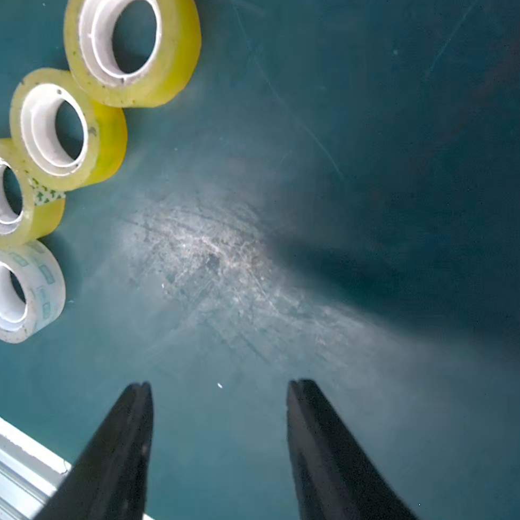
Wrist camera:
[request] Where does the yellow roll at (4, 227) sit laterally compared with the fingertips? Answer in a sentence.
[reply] The lateral shift required before the jaws line up with the yellow roll at (4, 227) is 3.9 in left.
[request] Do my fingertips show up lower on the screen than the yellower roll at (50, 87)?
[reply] Yes.
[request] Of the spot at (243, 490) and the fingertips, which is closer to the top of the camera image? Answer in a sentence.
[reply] The fingertips are nearer the top of the camera image than the spot at (243, 490).
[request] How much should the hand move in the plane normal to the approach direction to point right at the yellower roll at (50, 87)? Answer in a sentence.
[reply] The in-plane displacement from the gripper axis to the yellower roll at (50, 87) amounts to 2.6 in left and 2.6 in up.
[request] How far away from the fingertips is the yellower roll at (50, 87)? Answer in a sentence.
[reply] The gap between the jaw tips and the yellower roll at (50, 87) is about 5.0 in.
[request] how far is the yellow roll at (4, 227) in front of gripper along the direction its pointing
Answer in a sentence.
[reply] Along the tool axis, the yellow roll at (4, 227) sits beyond the tool tip by 3.3 in.
